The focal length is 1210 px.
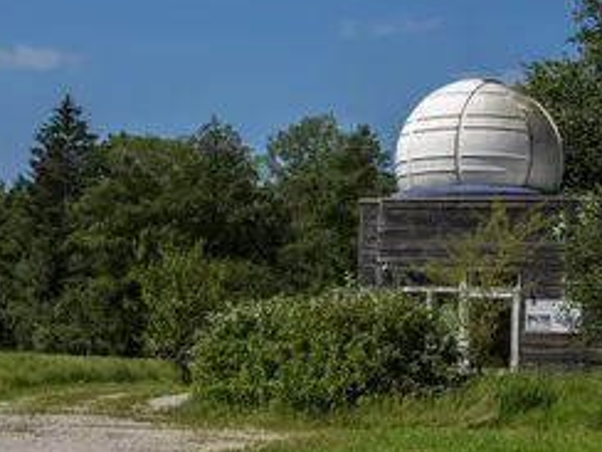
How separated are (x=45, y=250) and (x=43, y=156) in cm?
1012

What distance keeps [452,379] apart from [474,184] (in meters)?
9.77

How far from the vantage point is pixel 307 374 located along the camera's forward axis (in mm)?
20241

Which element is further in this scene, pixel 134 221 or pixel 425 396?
pixel 134 221

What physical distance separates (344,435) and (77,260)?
134 ft

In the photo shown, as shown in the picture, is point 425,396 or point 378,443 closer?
point 378,443

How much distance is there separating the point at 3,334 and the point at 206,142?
51.4ft

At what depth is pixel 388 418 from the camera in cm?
1890

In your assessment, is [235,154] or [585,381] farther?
[235,154]

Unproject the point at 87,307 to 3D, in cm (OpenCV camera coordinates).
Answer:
(-915, 349, 5301)

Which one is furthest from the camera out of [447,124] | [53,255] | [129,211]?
[53,255]

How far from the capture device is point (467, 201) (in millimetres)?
26257

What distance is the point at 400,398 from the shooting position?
19.7 m

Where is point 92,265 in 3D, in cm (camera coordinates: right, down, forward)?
(-917, 173, 5431)

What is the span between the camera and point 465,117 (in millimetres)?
29851

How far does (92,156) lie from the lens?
231 ft

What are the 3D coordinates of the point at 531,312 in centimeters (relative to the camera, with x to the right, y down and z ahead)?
(487, 182, 2520)

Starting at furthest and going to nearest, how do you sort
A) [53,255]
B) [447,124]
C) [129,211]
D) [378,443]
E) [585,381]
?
[53,255] > [129,211] > [447,124] > [585,381] > [378,443]

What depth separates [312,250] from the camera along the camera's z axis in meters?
55.2

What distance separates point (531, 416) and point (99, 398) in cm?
1000

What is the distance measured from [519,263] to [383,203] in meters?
3.56

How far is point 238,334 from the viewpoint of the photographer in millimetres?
21907

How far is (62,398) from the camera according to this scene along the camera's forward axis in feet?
81.6
